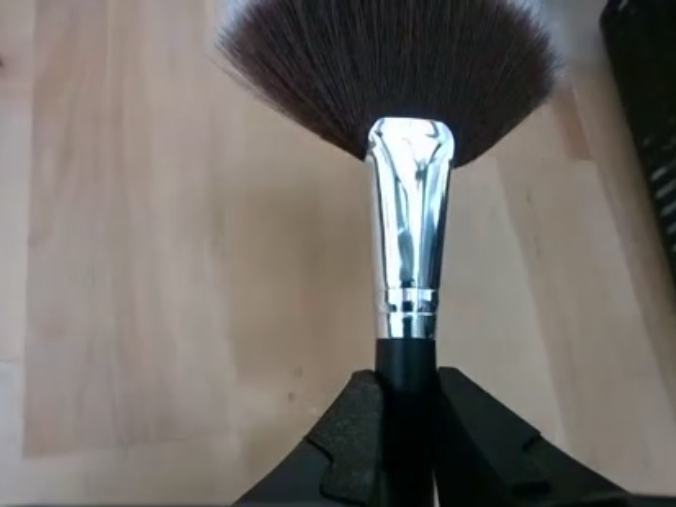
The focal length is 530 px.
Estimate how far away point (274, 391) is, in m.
0.123
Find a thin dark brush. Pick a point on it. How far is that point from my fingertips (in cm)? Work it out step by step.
Where the fingertips would meet: pixel (399, 392), depth ~ 11.0 cm
Thin dark brush: pixel (351, 62), depth ~ 10.0 cm
Ahead = object depth - fingertip depth = 10.0 - 11.0 = -1.0 cm
Right of the fingertips ~ -1.0 cm
Down from the fingertips ~ -6.4 cm
Straight-line distance = sqrt(ahead**2 + right**2 + down**2) = sqrt((-1.0)**2 + (-1.0)**2 + (-6.4)**2) = 6.6 cm
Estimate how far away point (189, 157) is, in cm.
13.4
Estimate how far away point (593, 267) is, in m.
0.171
